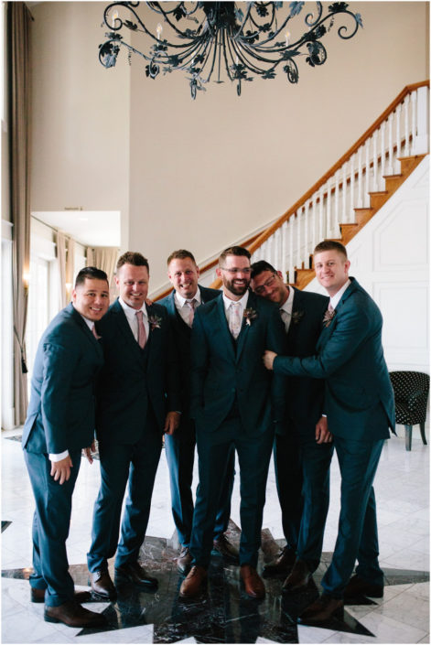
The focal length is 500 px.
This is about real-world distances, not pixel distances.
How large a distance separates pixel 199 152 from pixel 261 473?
22.9 feet

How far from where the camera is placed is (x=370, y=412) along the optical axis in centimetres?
237

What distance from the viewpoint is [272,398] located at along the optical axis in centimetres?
268

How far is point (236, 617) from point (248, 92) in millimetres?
8250

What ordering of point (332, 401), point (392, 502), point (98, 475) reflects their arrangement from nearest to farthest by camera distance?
point (332, 401) < point (392, 502) < point (98, 475)

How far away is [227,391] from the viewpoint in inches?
103

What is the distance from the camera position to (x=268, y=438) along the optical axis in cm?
268

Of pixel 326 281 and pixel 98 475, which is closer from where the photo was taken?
pixel 326 281

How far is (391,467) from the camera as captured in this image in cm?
511

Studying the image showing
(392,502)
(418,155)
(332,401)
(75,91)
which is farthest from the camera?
(75,91)

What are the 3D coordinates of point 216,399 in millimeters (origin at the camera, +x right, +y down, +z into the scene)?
(5, 407, 2646)

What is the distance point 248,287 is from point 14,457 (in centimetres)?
408

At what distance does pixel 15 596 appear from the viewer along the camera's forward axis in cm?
269

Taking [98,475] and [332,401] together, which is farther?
[98,475]

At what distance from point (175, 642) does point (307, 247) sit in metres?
5.05

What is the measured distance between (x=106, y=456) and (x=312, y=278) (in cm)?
453

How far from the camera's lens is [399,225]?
6.43m

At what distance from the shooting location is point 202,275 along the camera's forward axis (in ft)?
27.6

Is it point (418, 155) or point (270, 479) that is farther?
point (418, 155)

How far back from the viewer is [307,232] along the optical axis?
6.47 meters

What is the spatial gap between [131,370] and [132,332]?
20 cm

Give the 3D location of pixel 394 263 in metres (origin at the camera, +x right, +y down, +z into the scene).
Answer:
(2.32, -0.77, 6.46)

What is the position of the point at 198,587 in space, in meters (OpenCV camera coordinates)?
(-0.09, 1.40, 2.64)
